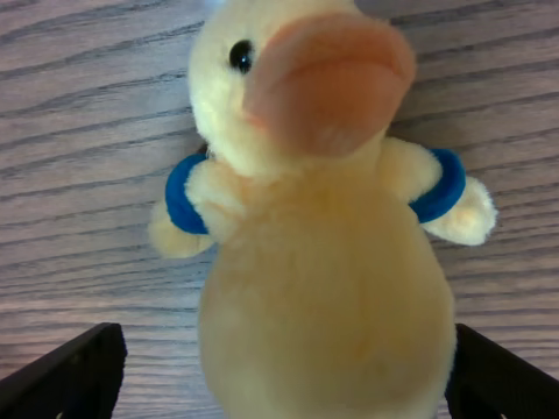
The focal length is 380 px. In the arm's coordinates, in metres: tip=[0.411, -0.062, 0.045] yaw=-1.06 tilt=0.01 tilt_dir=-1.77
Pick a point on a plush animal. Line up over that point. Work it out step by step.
Plush animal: at (311, 192)
Going straight down, the gripper lands at: (275, 346)
Offset right in the picture ≈ 0.007 m
Offset up in the picture ≈ 0.041 m
Picture right, in the arm's axes = (cos(yaw), sin(yaw)) = (cos(-1.06), sin(-1.06)) = (0.489, -0.872)
Picture up, in the arm's axes = (-sin(yaw), cos(yaw)) = (0.872, 0.489)
Move = offset right × picture right + offset up × picture up = 0.007 × (0.489, -0.872) + 0.041 × (0.872, 0.489) = (0.039, 0.014) m
Target = tip + move = (0.411, -0.062) + (0.039, 0.014) = (0.450, -0.048) m
Distance to move = √(0.039² + 0.014²) = 0.041 m
Lined up to begin with (within 0.02 m)? 0.041 ≥ 0.02, so no
